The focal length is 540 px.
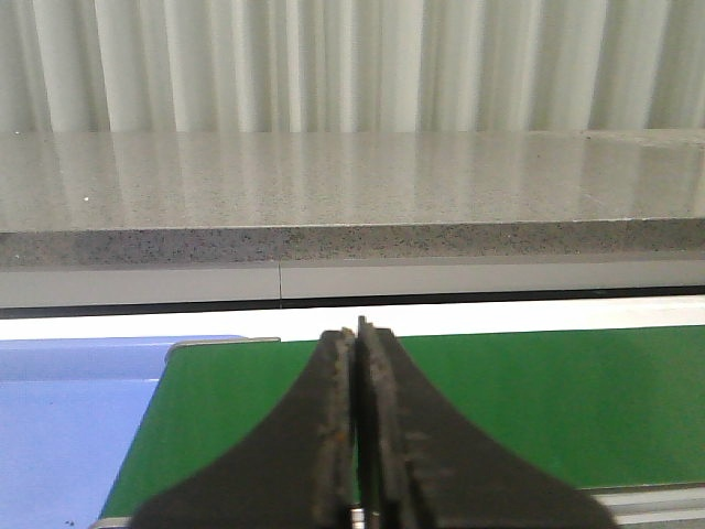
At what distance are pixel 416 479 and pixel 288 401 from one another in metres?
0.031

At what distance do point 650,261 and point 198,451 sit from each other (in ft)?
1.807

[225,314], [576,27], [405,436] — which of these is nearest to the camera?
[405,436]

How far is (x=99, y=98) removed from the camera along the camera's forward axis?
41.50 inches

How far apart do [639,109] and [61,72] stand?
43.41 inches

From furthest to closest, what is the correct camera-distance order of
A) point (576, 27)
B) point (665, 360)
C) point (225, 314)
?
point (576, 27) > point (225, 314) > point (665, 360)

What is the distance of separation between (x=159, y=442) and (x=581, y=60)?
3.303 ft

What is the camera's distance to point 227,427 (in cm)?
31.2

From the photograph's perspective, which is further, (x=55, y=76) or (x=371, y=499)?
(x=55, y=76)

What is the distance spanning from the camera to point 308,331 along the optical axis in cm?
54.5

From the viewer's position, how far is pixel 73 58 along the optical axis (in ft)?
3.342

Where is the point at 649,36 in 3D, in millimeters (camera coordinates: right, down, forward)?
(548, -376, 1009)

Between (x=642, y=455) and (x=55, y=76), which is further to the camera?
(x=55, y=76)

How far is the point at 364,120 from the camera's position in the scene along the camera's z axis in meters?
1.074

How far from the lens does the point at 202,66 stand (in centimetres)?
102.8

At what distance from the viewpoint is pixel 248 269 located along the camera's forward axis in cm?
58.0

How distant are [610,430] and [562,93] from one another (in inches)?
34.75

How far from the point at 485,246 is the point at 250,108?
2.068 ft

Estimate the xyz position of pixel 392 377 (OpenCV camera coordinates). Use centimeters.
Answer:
(0.7, 2.4, 9.6)

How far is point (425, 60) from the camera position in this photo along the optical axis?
1.027 m

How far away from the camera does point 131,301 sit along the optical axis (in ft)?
1.910

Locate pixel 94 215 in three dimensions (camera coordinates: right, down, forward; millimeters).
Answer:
(-281, -27, 589)

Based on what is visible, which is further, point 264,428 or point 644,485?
point 644,485
